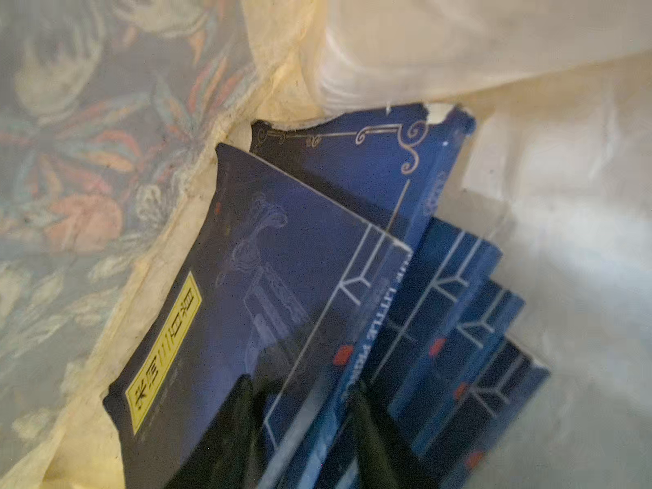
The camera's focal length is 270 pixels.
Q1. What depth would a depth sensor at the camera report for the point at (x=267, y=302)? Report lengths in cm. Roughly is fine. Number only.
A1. 10

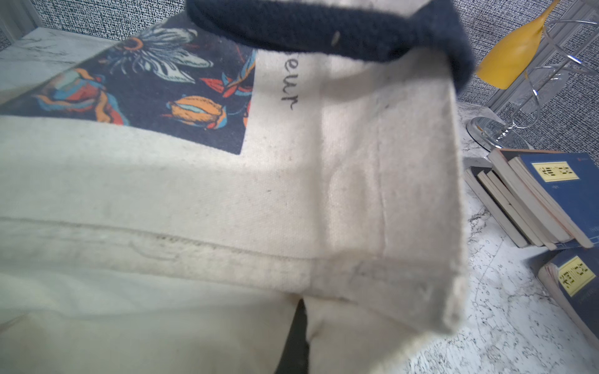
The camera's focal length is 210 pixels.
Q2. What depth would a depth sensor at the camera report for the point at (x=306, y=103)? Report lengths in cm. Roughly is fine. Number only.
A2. 11

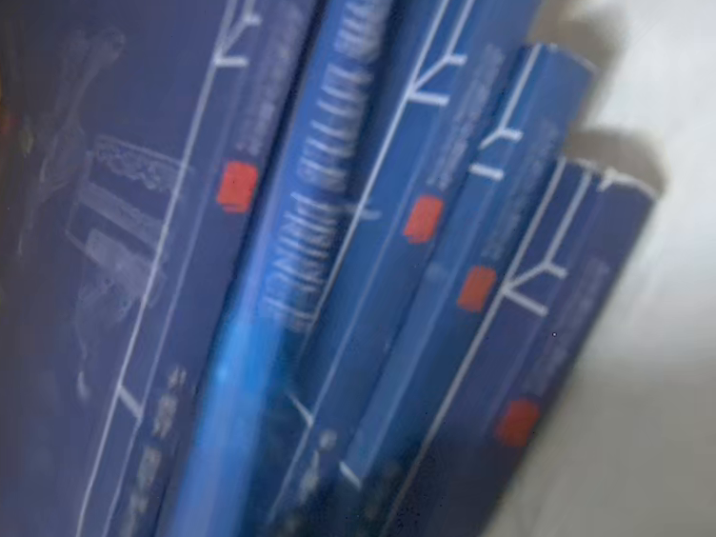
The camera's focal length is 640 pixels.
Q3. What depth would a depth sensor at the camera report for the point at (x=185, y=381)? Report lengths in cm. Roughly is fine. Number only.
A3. 9

